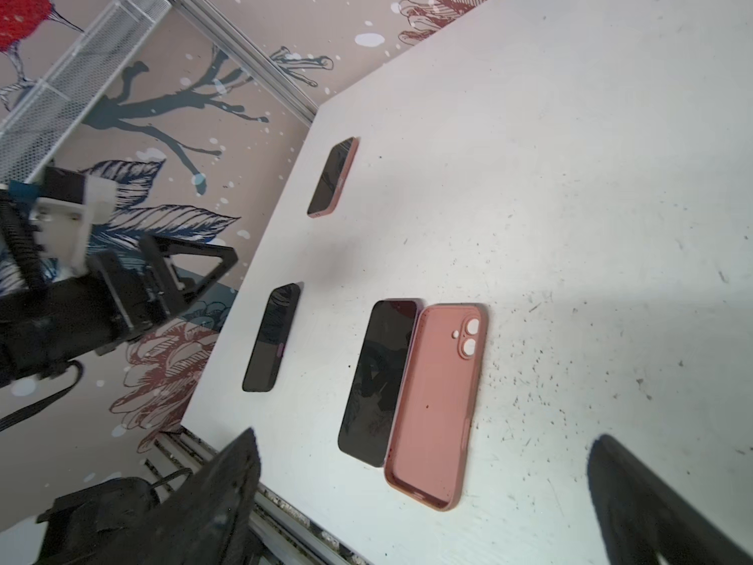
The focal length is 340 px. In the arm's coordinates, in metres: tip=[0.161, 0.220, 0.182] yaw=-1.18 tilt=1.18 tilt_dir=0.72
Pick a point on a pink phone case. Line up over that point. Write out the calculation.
Pink phone case: at (437, 398)
Where the gripper would land: (596, 479)
Offset right in the picture ≈ -0.114 m
Offset up in the picture ≈ 0.062 m
Picture right, in the arm's axes = (cos(yaw), sin(yaw)) = (cos(-1.18), sin(-1.18)) = (0.381, -0.925)
Picture up, in the arm's axes = (-sin(yaw), cos(yaw)) = (0.925, 0.381)
Move = offset right · picture right + offset up · picture up = -0.114 · (0.381, -0.925) + 0.062 · (0.925, 0.381) = (0.014, 0.129) m
Goal = tip + move = (0.161, 0.220) + (0.014, 0.129) = (0.175, 0.349) m
Length of the move = √(0.014² + 0.129²) = 0.130 m
Lined up already (within 0.02 m)? 0.130 ≥ 0.02, so no
